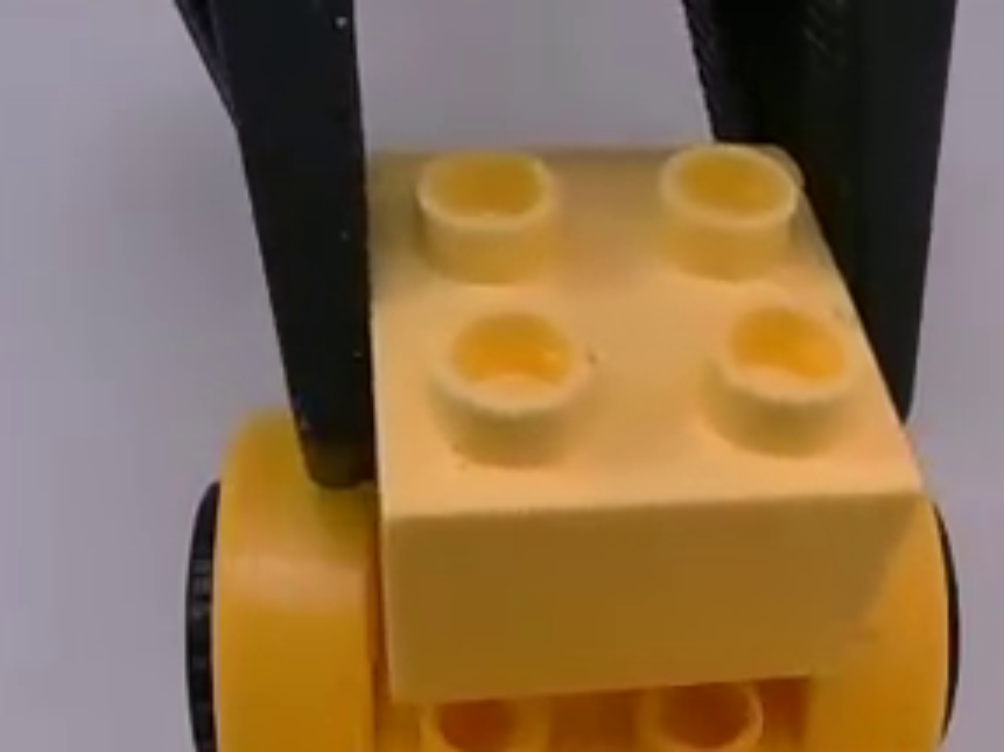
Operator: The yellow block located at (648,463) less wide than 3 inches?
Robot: Yes.
